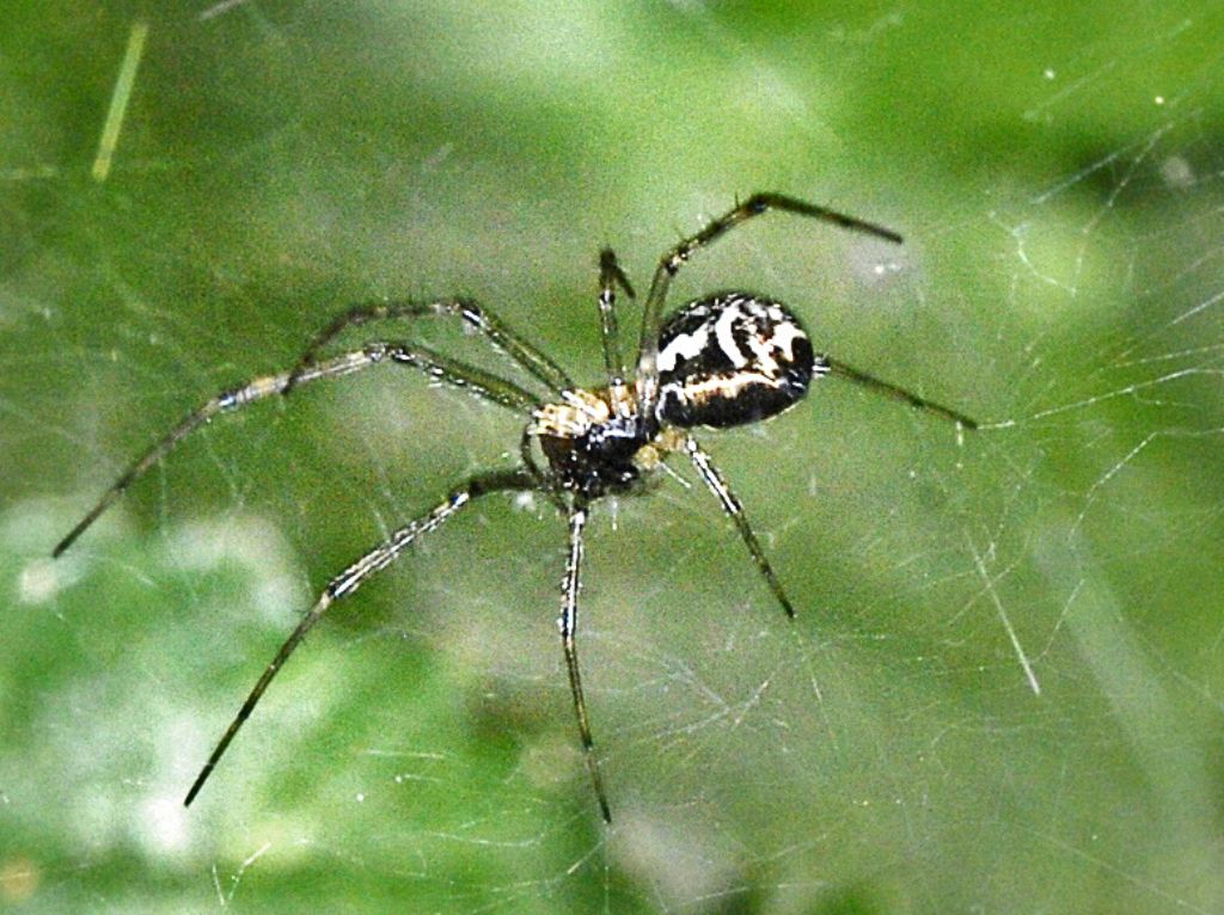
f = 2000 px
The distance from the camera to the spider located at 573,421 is 0.040m.
